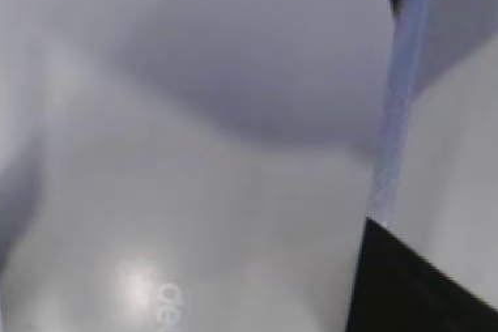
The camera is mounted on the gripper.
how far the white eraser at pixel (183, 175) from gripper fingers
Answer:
approximately 26 mm
